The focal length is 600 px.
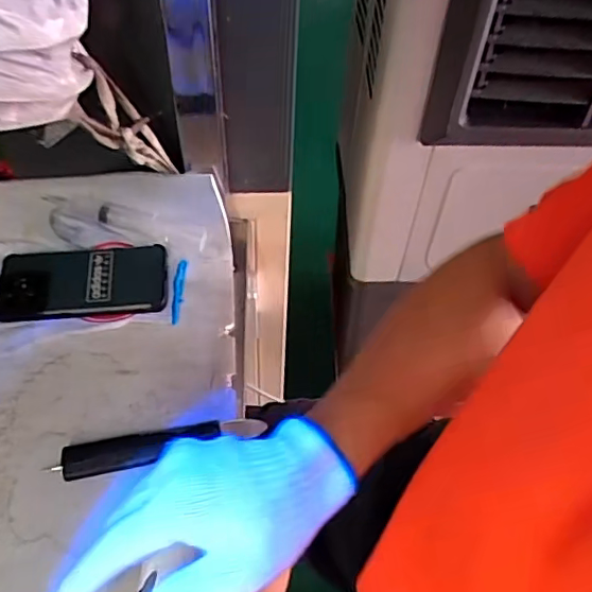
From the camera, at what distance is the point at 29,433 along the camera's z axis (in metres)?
0.512

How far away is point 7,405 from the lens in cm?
52.4

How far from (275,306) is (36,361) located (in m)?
0.370

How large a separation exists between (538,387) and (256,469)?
16.2 centimetres

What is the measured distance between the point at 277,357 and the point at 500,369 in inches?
23.19

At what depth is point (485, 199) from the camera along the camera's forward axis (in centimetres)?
80.9

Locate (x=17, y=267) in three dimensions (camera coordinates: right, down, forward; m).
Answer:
(-0.282, -0.028, 0.599)

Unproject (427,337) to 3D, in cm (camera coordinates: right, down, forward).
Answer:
(9.3, 3.0, 43.1)

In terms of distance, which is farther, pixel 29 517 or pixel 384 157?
pixel 384 157

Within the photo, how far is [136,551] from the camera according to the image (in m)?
0.327

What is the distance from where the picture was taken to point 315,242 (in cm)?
187.8

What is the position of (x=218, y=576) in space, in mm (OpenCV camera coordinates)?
(-43, 153, 326)

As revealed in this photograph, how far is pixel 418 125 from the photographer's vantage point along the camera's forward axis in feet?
2.376

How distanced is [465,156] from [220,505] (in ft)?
1.856

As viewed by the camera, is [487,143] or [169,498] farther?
[487,143]

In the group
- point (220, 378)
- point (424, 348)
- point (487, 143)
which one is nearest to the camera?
point (424, 348)

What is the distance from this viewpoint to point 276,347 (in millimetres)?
910

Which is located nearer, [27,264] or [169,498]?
[169,498]

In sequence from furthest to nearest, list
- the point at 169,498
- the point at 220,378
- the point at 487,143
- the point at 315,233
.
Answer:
1. the point at 315,233
2. the point at 487,143
3. the point at 220,378
4. the point at 169,498

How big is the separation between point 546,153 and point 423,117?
0.516ft

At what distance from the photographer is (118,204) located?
61.3cm

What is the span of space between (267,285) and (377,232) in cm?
18.5

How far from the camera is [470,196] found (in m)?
0.809
